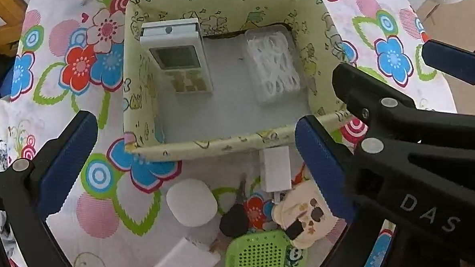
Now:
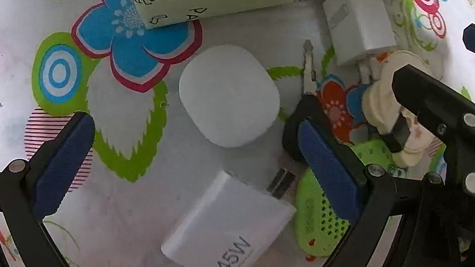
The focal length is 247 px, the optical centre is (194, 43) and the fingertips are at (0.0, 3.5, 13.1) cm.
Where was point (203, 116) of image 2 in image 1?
[177, 211]
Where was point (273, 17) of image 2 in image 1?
[227, 159]
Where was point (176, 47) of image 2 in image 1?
[167, 173]
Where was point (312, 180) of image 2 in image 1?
[234, 246]
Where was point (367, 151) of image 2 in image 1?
[271, 236]
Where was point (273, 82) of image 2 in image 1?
[215, 199]
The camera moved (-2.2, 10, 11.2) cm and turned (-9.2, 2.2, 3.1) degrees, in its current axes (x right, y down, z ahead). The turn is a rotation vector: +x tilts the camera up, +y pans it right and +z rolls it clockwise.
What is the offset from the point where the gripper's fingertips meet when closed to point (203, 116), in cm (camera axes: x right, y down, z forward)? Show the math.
In image 1: (177, 211)
Lens distortion: too large to triangulate
Estimated depth ≈ 12.2 cm
Right of the camera = (x - centre x) · depth / focal length = (203 - 194) · 12.2 / 247 = 0.4 cm
Down from the camera = (y - centre y) · depth / focal length = (116 - 43) · 12.2 / 247 = 3.6 cm
Offset = (right, down, depth) - fingertips = (0.4, 3.6, 12.2) - (0.0, 3.5, 13.1) = (0.4, 0.1, -0.9) cm
If I closed now, would that point be between the fingertips? yes
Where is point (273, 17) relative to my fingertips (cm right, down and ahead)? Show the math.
In image 1: (227, 159)
Lens distortion: too large to triangulate
Estimated depth ≈ 15.2 cm
Right of the camera ≈ 5.1 cm
Down from the camera ≈ -1.7 cm
Offset = (right, down, depth) - fingertips = (5.1, -1.7, 15.2) - (0.0, 3.5, 13.1) = (5.1, -5.2, 2.1) cm
If I closed now, would that point be between the fingertips? no
